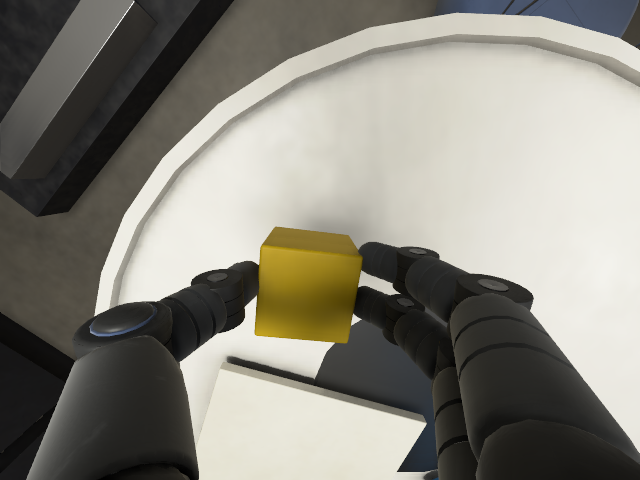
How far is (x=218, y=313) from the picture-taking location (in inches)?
4.19

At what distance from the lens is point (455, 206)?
0.30m

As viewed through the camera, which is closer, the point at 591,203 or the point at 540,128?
the point at 540,128

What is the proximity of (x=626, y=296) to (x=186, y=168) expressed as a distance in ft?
2.05

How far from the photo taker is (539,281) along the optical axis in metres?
0.33

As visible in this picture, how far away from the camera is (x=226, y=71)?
87.5cm

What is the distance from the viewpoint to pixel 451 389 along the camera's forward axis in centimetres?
8.2

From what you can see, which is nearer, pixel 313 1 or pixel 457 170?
pixel 457 170

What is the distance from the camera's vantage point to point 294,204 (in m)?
0.30

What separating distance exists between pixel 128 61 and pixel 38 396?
1377 millimetres

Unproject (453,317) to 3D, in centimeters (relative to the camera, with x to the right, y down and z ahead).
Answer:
(4.6, 2.7, 8.2)

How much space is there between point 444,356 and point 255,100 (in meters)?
0.28

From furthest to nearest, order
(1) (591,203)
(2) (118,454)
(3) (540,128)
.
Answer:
(1) (591,203)
(3) (540,128)
(2) (118,454)

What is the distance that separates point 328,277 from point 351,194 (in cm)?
17.6

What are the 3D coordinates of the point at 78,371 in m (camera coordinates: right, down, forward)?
(-0.065, 0.035, 0.064)

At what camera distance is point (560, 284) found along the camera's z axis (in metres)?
0.33

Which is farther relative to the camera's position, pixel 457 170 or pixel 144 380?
pixel 457 170

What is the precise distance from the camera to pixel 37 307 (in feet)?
3.67

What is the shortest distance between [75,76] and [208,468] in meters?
1.03

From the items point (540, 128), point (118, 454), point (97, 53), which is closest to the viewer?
point (118, 454)

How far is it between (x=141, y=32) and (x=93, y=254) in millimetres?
898

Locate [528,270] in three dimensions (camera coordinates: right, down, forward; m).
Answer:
(0.287, 0.042, 0.327)

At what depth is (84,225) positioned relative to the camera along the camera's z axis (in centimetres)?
101.9
